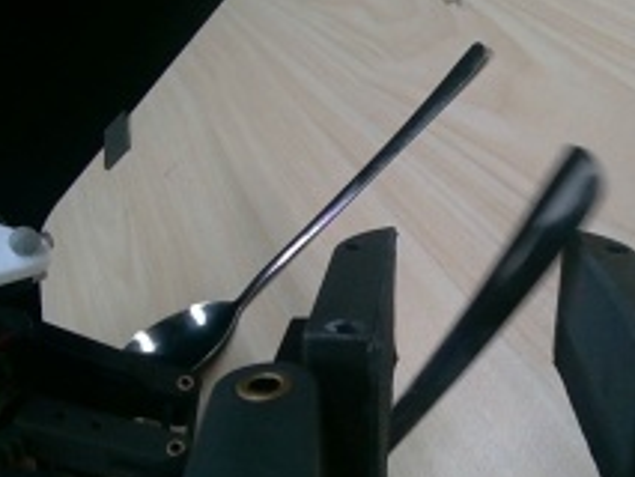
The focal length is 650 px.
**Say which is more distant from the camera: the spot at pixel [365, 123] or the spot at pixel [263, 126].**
the spot at pixel [263, 126]

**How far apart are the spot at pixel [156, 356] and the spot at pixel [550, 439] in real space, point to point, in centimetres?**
16.5 centimetres

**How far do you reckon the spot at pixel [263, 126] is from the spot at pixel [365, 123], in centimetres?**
7.0 centimetres

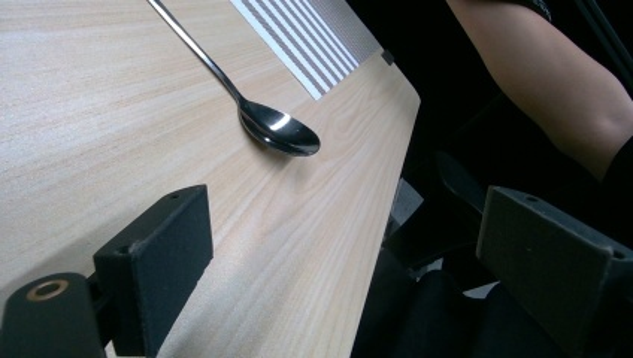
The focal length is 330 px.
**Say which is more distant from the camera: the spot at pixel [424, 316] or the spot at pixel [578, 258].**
the spot at pixel [424, 316]

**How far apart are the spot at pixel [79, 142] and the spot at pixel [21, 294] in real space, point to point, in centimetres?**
7.5 centimetres

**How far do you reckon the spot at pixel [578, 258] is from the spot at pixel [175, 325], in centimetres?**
11.2 centimetres

